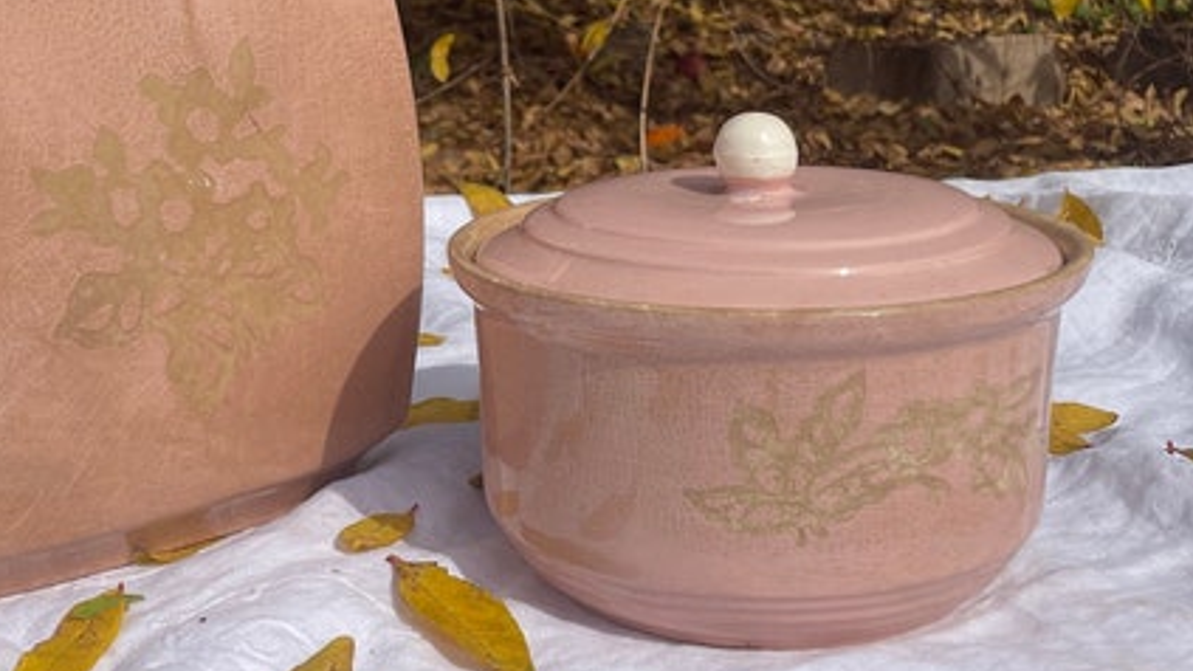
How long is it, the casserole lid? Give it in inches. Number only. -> 6.2
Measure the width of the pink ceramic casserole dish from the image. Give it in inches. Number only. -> 6.2
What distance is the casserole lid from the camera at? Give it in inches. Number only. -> 30.9
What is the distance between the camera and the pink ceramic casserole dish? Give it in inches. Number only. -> 30.4
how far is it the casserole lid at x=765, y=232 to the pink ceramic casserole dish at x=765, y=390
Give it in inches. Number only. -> 1.8
